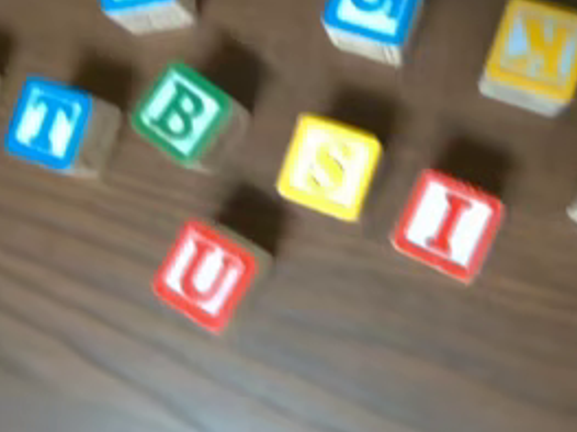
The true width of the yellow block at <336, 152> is 1.2 inches.
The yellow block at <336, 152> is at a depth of 10.0 inches.
